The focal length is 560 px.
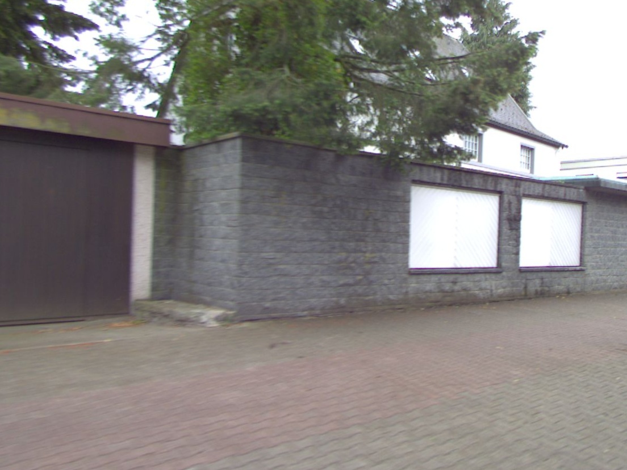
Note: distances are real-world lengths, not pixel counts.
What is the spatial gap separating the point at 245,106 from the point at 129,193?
252cm

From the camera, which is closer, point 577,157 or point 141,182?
point 141,182

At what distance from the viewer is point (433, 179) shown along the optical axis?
30.8 feet

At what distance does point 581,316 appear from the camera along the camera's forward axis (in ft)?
29.5

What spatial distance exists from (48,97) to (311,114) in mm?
4521

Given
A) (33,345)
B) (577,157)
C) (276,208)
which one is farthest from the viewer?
(577,157)

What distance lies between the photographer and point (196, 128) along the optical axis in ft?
27.3

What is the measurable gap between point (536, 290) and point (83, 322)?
26.8ft

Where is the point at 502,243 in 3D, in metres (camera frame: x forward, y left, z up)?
(10.48, -3.63, -0.15)

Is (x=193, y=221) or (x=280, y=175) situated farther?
(x=193, y=221)

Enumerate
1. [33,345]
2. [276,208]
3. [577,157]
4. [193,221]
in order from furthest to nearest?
1. [577,157]
2. [193,221]
3. [276,208]
4. [33,345]

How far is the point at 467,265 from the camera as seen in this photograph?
10141 mm

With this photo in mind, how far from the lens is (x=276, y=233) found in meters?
7.75

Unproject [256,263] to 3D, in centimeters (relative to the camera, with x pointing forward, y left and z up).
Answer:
(763, 73, -37)

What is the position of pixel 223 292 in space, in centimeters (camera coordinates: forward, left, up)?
(774, 118, -73)

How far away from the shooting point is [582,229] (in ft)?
39.9

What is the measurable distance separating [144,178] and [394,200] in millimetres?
3780

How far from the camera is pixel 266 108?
7.00 meters

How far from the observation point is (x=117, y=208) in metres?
8.43

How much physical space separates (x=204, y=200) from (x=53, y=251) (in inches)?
80.2

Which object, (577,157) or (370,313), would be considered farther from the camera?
(577,157)

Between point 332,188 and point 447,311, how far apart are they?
270 cm

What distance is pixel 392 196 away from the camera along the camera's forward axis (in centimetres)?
889
